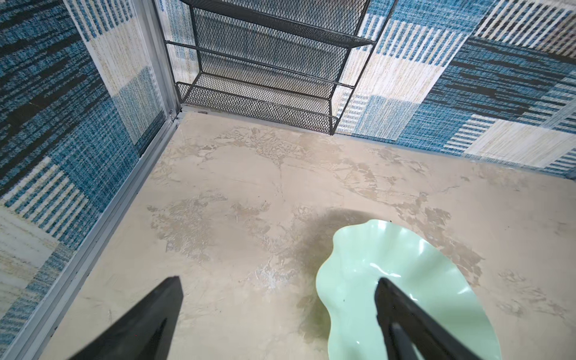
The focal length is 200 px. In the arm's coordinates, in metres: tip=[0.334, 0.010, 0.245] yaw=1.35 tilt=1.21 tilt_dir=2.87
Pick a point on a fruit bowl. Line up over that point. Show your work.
Fruit bowl: at (379, 249)
Spot straight below the gripper: (251, 342)
Gap right in the picture ≈ 0.196 m
Gap up in the picture ≈ 0.112 m
Picture right, in the arm's axes = (cos(yaw), sin(yaw)) = (cos(1.35), sin(1.35)) = (0.219, 0.976)
Picture up, in the arm's axes = (-sin(yaw), cos(yaw)) = (-0.976, 0.219)
Move = gap right × picture right + gap up × picture up = 0.196 × (0.219, 0.976) + 0.112 × (-0.976, 0.219) = (-0.066, 0.216) m
Goal = tip + move = (0.334, 0.010) + (-0.066, 0.216) = (0.268, 0.226) m
Distance to move = √((-0.066)² + 0.216²) = 0.226 m
Lined up before the move (within 0.02 m)? 0.226 ≥ 0.02, so no
